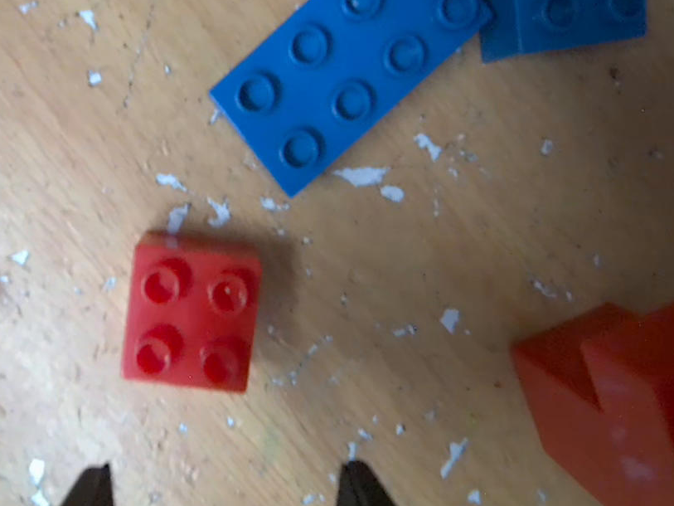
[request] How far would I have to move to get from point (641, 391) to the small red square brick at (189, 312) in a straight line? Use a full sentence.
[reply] The distance separating point (641, 391) and the small red square brick at (189, 312) is roughly 91 mm.
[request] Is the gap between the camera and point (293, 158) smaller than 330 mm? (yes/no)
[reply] Yes
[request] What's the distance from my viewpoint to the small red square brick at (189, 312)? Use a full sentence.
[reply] From where the picture was taken, the small red square brick at (189, 312) is about 132 mm away.
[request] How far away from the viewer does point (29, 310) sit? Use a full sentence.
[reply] The range from the camera to point (29, 310) is 142 mm.
